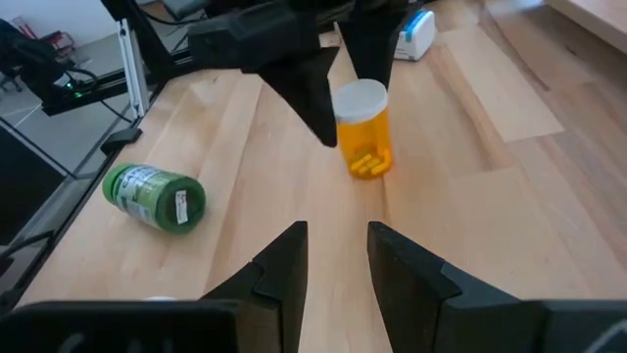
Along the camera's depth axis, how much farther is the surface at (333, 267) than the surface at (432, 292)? 15.1cm
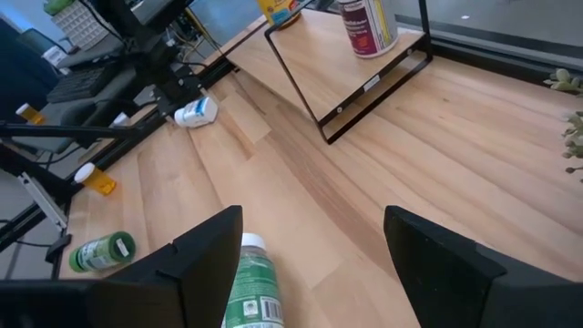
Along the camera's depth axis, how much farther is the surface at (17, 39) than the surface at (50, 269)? 256.5cm
